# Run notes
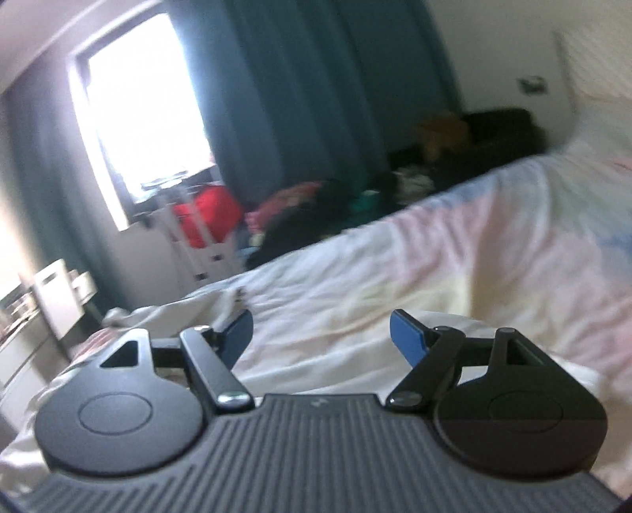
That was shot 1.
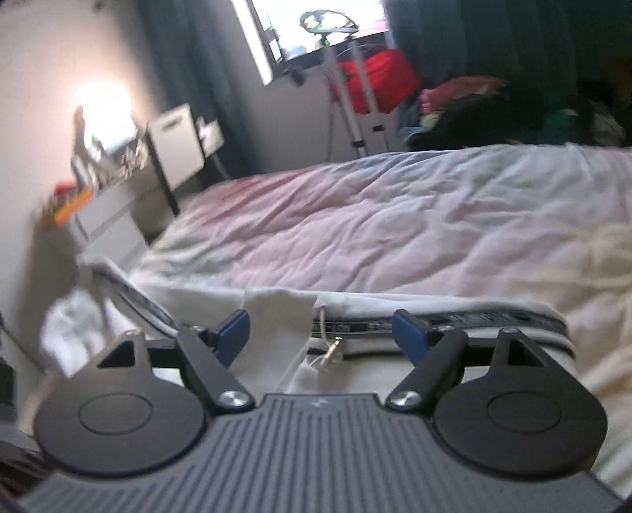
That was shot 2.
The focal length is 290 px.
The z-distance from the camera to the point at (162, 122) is 47.1 in.
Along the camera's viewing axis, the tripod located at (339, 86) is 37.5 in out.
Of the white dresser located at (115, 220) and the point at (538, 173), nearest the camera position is the point at (538, 173).
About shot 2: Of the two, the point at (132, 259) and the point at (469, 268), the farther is the point at (132, 259).
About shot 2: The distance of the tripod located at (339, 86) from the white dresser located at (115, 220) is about 44.3 in.
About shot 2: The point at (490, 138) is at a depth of 31.5 in.
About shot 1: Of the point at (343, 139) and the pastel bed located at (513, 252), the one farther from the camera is the point at (343, 139).
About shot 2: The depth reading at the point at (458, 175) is 15.9 in.
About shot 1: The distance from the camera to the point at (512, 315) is 12.1 in.
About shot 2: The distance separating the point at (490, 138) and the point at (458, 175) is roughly 23.0 in.
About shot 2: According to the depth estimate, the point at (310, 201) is 19.5 in from the camera.
